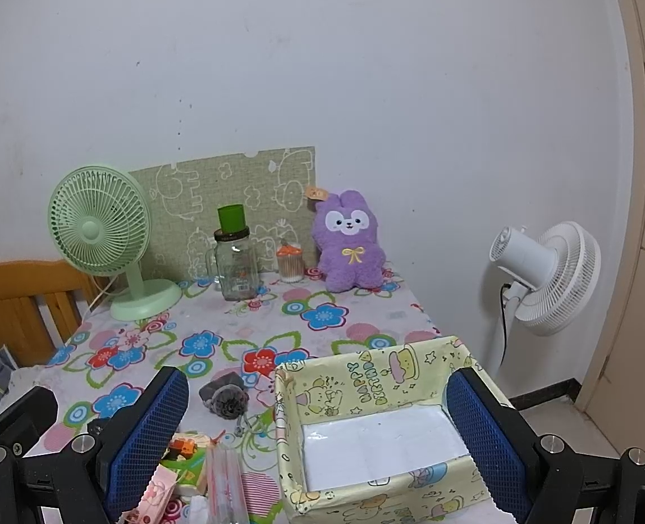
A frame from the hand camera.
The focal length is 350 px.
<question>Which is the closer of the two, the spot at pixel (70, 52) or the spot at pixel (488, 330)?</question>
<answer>the spot at pixel (70, 52)</answer>
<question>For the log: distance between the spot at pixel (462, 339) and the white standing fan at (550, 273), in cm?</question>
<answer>about 36.8 centimetres</answer>
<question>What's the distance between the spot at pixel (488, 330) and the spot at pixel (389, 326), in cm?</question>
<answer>about 56.9 centimetres</answer>
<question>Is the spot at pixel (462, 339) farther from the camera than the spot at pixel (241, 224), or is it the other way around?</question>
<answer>the spot at pixel (462, 339)</answer>
